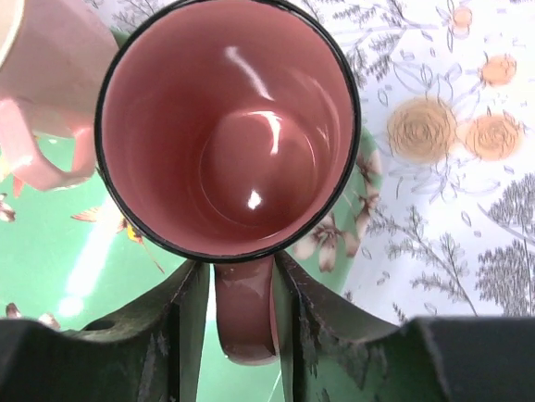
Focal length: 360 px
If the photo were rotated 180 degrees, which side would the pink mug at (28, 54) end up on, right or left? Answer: right
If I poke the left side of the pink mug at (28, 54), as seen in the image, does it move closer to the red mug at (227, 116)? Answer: yes
